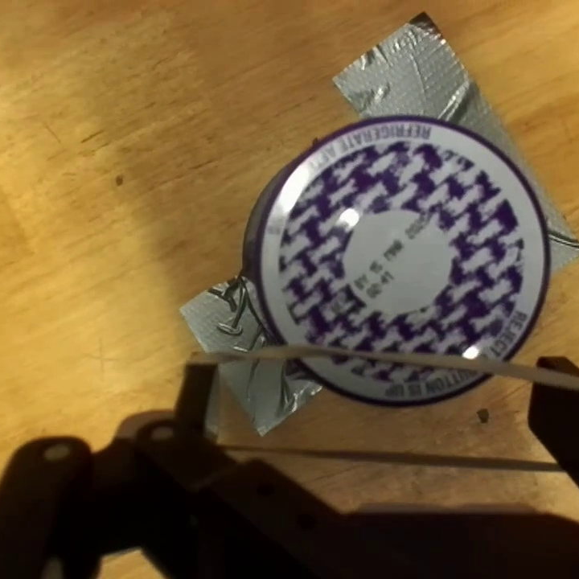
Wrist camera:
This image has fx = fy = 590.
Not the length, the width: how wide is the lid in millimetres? The lid measures 64 mm across.
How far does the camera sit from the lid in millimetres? Along the camera's viewing axis, the lid is 136 mm out.
